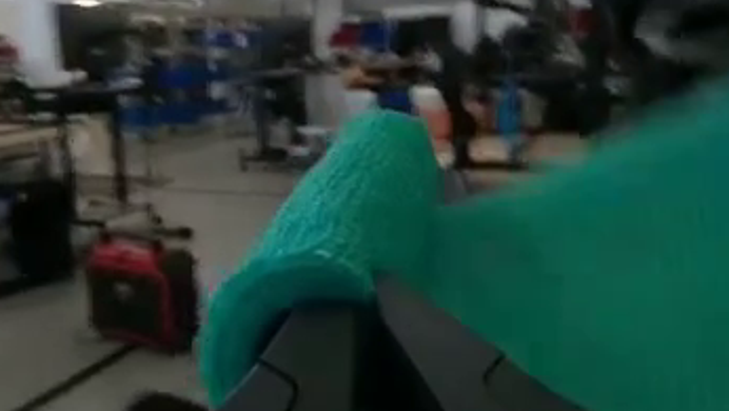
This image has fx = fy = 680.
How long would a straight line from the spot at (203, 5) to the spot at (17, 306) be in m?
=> 2.82 m
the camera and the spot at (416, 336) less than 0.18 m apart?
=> yes
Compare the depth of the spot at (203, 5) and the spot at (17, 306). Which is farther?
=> the spot at (203, 5)
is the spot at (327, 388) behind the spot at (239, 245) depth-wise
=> no
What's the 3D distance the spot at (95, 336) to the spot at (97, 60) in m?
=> 1.91 m
